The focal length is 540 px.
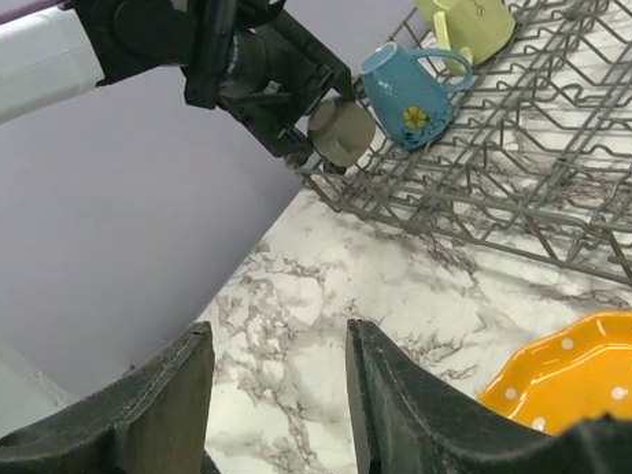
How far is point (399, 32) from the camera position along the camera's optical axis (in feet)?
2.908

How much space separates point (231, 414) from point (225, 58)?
363 millimetres

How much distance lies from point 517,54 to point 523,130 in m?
0.159

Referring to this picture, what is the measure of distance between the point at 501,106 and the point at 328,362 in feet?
1.110

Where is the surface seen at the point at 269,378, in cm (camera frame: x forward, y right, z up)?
(56.7, -5.0, -15.2)

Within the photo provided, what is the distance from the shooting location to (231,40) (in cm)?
41.0

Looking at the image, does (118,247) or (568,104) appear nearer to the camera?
(568,104)

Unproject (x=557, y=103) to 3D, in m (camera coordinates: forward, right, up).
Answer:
(0.558, 0.246, 0.136)

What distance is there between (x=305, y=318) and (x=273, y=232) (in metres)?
0.199

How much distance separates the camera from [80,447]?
65 mm

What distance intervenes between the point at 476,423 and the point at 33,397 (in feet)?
1.389

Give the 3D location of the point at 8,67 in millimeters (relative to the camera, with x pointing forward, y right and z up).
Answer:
(343, -197, 109)

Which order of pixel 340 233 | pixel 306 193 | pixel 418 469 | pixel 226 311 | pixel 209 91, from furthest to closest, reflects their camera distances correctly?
pixel 306 193 > pixel 226 311 > pixel 340 233 > pixel 209 91 > pixel 418 469

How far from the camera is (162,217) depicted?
2.454ft

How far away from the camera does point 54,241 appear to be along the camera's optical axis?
68.3 centimetres

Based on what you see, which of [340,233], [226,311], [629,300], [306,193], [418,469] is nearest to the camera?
[418,469]

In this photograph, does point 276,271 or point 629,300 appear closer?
point 629,300

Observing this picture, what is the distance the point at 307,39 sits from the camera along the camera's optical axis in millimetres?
515

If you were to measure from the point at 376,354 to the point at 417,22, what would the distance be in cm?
88.4

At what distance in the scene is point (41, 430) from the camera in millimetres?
76

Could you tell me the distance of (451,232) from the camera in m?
0.524

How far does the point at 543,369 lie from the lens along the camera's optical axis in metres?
0.334

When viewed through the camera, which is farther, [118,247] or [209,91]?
[118,247]
